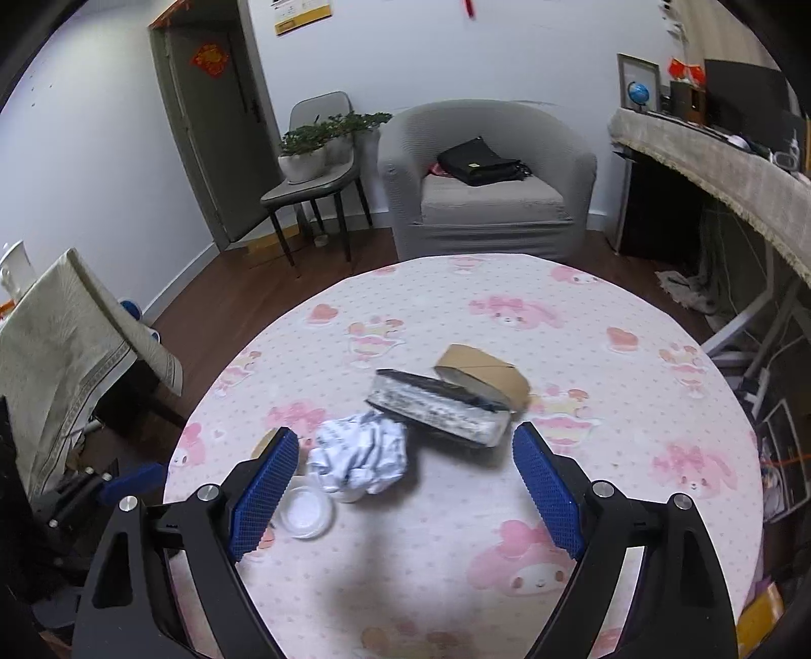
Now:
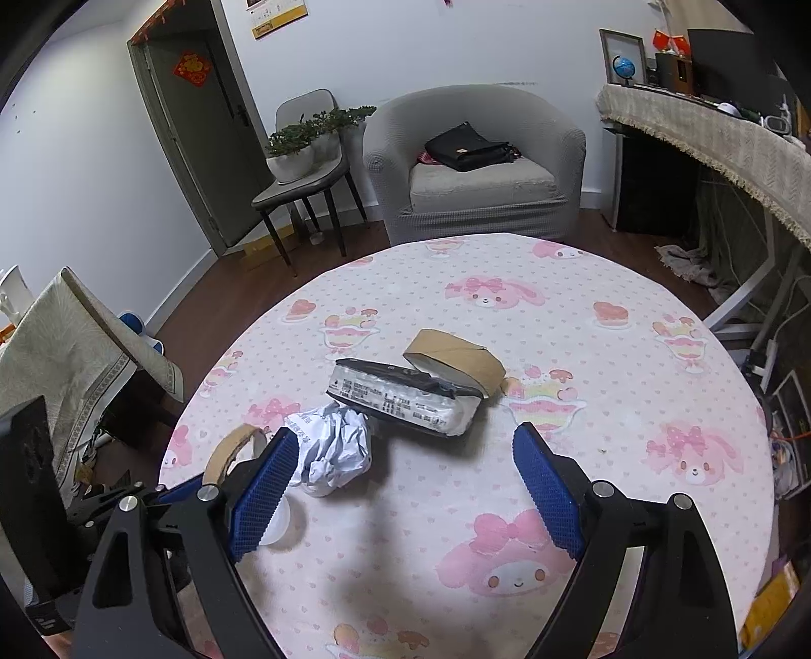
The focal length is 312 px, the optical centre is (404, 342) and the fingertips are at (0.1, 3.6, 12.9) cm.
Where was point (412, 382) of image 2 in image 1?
[455, 396]
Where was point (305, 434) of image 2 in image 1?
[345, 441]
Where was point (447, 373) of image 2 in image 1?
[477, 387]
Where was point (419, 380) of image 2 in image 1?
[460, 394]
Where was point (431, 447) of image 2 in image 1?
[460, 457]
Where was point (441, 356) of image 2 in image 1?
[473, 371]
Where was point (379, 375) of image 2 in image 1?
[423, 388]
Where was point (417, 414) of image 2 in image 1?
[460, 426]
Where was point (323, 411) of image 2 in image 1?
[360, 419]
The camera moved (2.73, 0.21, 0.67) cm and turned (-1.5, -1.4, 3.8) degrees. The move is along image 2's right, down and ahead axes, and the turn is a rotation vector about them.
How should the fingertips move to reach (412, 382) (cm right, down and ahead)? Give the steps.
In image 1: (455, 396)
Lens distortion: small
Without the rotation = (455, 396) rotated by (1.5, 1.4, -3.8) degrees = (466, 384)
Disparity in x = 466 − 412 = 54 px
Pixels from centre = 466 − 404 = 62 px
Depth = (focal length × move right − pixels from centre × move ahead) ÷ disparity = (312 × 2.73 − 62 × 0.67) ÷ 54 = (851.76 − 41.54) ÷ 54 = 810.22 ÷ 54 = 15.0 cm
Right of the camera = (x − centre x) × depth ÷ focal length = (412 − 404) × 15.0 ÷ 312 = 0.4 cm
Down from the camera = (y − centre y) × depth ÷ focal length = (382 − 342) × 15.0 ÷ 312 = 1.9 cm
From the fingertips = (right, down, depth) − fingertips = (0.4, 1.9, 15.0) − (0.1, 3.6, 12.9) = (0.3, -1.7, 2.1) cm
Would closing now pinch that exact spot? no
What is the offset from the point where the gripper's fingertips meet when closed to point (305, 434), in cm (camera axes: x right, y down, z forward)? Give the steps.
In image 1: (345, 441)
Lens distortion: small
Without the rotation = (345, 441) rotated by (1.5, 1.4, -3.8) degrees = (360, 435)
Disparity in x = 360 − 305 = 55 px
Pixels from centre = 360 − 404 = -44 px
Depth = (focal length × move right − pixels from centre × move ahead) ÷ disparity = (312 × 2.73 − (-44) × 0.67) ÷ 55 = (851.76 − (-29.48)) ÷ 55 = 881.24 ÷ 55 = 16.0 cm
Right of the camera ≈ -5.5 cm
Down from the camera ≈ 5.1 cm
From the fingertips = (right, down, depth) − fingertips = (-5.5, 5.1, 16.0) − (0.1, 3.6, 12.9) = (-5.6, 1.5, 3.1) cm
Would closing now pinch that exact spot? no
